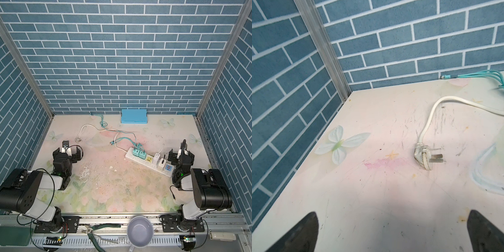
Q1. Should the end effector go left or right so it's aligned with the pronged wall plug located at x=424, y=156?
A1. Right.

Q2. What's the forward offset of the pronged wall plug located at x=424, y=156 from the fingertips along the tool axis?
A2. 5.1 inches.

